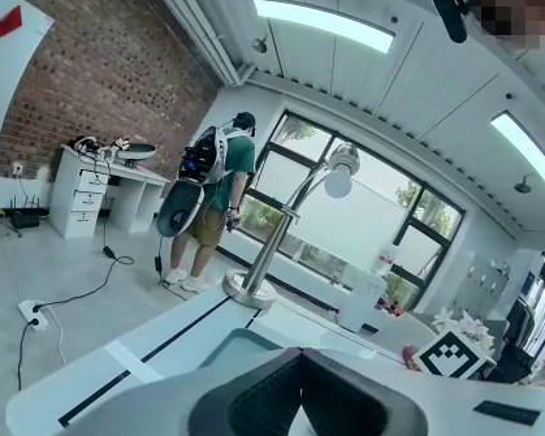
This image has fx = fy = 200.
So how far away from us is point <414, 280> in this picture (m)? About 2.65 m.
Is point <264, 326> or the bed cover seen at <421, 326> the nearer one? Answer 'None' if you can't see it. None
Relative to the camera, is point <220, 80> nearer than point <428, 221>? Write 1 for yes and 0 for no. 0
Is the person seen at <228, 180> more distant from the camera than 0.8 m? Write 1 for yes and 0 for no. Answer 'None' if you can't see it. 1
